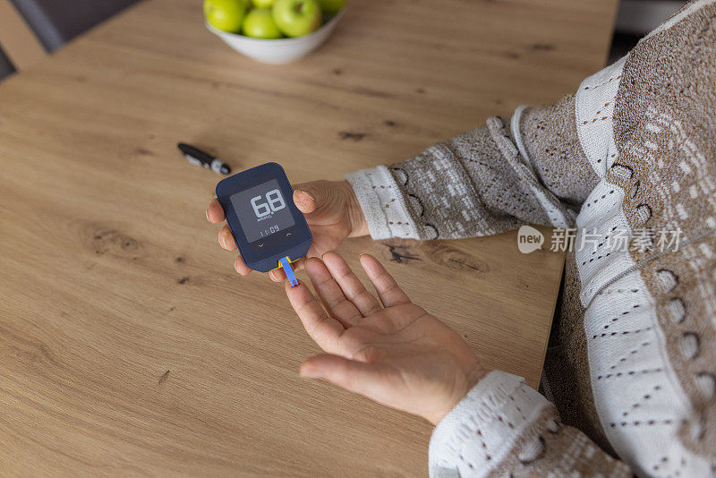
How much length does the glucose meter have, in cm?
12.4
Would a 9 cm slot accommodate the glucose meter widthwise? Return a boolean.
True
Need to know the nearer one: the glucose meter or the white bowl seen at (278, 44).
glucose meter
